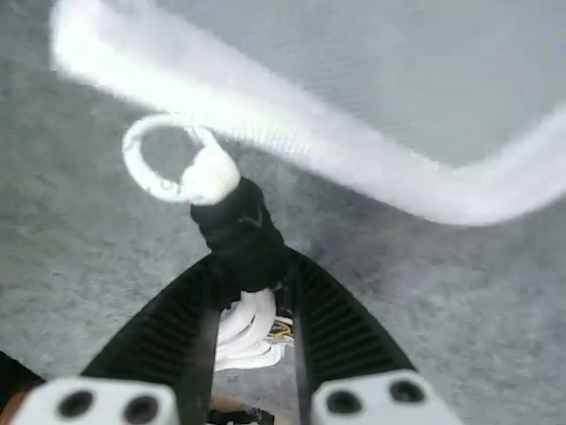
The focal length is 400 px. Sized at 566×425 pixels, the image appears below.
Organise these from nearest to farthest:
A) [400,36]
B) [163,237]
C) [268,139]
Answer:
[400,36]
[268,139]
[163,237]

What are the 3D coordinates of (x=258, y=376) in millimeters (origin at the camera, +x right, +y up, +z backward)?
(-10, -86, -206)

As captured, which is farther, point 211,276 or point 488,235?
point 488,235

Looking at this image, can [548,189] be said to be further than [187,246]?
No

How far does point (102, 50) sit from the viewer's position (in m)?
0.115

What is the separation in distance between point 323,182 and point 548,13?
0.074 m

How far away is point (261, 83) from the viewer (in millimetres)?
116

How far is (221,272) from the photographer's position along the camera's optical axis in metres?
0.119

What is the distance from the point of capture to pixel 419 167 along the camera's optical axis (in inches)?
5.03

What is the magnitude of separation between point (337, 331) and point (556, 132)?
0.086m

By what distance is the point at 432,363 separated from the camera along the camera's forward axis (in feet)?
0.611

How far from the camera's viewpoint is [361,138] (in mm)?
124

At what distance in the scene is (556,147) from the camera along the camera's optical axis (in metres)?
0.119

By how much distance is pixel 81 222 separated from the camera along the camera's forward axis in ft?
0.506

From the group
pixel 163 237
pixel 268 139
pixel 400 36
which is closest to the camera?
pixel 400 36

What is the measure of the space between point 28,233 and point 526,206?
0.599ft

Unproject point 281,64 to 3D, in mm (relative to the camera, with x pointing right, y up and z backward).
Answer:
(1, 40, -113)

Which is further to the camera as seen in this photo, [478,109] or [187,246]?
[187,246]

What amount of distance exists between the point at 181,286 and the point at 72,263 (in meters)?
0.082

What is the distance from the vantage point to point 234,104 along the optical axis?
12.0 centimetres

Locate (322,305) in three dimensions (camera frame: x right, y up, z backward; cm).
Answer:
(1.2, -2.6, -10.8)

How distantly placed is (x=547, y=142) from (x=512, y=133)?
1.1cm

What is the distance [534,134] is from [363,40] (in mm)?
58
